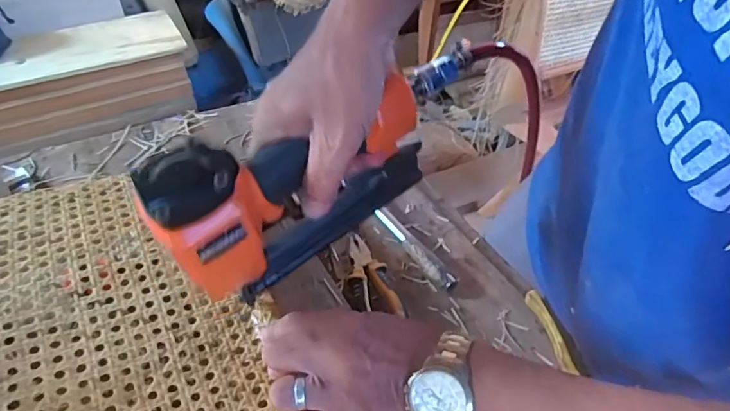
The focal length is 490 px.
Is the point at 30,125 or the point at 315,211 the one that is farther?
the point at 30,125

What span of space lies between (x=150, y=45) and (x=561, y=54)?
1434 millimetres

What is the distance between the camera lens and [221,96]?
2235 mm

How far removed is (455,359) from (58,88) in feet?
6.021

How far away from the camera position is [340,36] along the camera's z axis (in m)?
0.297

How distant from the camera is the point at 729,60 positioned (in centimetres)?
15.4

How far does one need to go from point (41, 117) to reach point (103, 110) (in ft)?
0.656

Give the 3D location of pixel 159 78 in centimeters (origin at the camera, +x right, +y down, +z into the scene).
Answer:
(-79.1, -49.0, 189.7)

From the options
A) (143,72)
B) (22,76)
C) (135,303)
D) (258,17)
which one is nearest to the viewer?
(135,303)

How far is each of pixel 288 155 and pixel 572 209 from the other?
0.209 metres

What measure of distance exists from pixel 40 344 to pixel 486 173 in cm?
178.3

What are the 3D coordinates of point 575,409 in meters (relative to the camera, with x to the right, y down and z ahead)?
(0.122, 0.118, 0.286)

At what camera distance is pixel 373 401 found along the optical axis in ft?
1.085

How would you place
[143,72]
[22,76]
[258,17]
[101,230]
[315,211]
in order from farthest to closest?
[258,17] > [143,72] > [22,76] > [101,230] > [315,211]

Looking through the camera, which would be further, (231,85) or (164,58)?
(231,85)

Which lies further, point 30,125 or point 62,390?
point 30,125

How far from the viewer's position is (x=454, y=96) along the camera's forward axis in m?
2.523

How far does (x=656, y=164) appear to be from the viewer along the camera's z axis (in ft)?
0.676

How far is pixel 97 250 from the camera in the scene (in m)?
0.437

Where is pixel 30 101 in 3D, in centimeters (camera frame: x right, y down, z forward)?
(-112.6, -34.9, 166.2)

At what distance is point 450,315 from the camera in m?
0.573

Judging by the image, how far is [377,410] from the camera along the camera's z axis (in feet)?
1.082

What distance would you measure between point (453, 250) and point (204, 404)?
378 millimetres
